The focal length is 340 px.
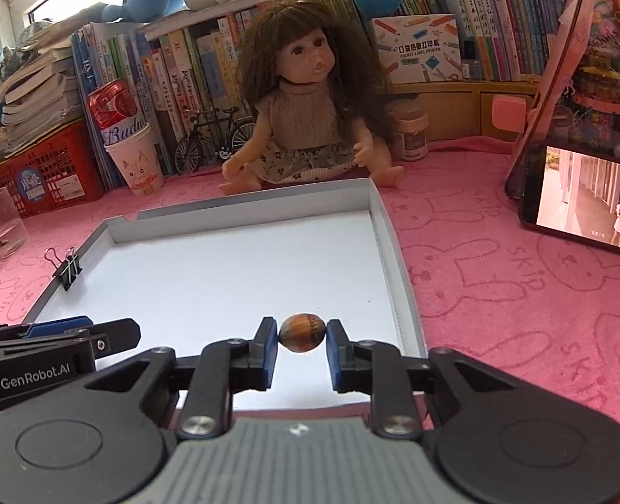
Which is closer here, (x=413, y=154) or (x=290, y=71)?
(x=290, y=71)

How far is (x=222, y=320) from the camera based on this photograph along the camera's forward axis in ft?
0.79

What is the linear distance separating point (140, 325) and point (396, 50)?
0.44 meters

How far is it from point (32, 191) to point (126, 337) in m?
0.62

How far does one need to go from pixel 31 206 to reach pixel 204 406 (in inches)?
30.12

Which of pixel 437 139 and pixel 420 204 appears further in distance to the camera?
pixel 437 139

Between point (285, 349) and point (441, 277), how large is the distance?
12.5 cm

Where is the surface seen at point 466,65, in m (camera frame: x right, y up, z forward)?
(0.216, 0.252, 0.388)

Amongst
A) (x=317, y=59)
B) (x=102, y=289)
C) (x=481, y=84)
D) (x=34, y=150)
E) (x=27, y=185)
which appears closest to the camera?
(x=102, y=289)

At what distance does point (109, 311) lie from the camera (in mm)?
264

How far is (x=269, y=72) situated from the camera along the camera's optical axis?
35.0 cm

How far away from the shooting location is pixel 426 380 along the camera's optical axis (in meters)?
0.09

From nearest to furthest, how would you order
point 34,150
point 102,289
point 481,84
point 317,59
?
point 102,289 < point 317,59 < point 481,84 < point 34,150

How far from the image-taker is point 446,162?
406 millimetres

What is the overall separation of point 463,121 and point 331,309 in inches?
14.00

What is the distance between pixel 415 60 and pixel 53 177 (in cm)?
65.2

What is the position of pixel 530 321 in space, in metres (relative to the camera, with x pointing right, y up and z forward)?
(0.147, -0.047, 0.193)

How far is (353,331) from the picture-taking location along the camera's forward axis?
216 millimetres

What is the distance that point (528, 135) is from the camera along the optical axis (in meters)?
0.26

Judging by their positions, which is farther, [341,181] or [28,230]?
[28,230]

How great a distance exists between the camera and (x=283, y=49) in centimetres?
32.5

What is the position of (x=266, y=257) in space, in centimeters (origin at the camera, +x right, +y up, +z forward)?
(-3.8, -0.5, 29.5)

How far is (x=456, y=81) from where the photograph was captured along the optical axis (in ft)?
1.33
